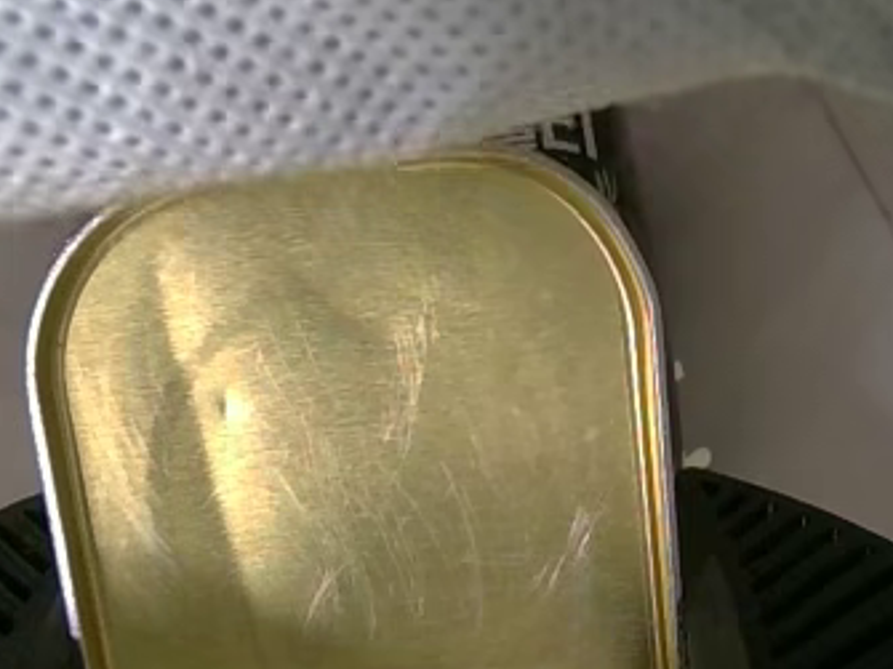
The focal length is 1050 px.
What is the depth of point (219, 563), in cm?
9.2
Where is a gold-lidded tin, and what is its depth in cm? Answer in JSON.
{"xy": [350, 411], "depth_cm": 9.3}
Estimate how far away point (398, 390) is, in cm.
9.3
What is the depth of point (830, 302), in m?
0.271
